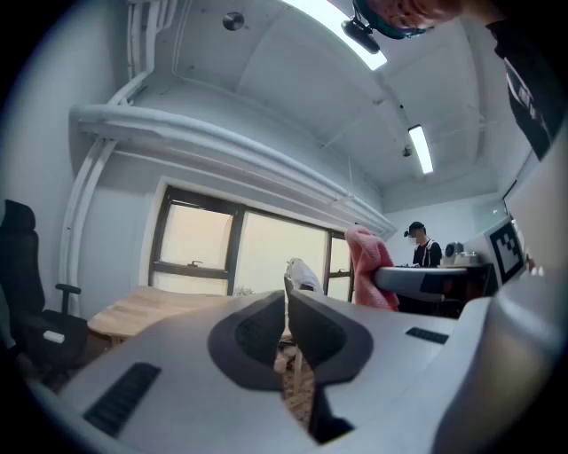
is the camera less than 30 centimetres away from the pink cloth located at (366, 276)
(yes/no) Yes
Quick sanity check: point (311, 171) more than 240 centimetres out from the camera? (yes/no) No
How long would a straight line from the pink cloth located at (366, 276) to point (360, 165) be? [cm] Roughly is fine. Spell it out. Three hundred twenty-two centimetres
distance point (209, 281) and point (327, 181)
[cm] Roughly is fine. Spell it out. One hundred seventy-four centimetres
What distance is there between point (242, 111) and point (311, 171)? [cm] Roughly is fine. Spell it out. One hundred twenty-two centimetres
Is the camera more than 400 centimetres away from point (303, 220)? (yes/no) No
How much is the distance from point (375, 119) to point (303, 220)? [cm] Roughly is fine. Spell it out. Two hundred one centimetres
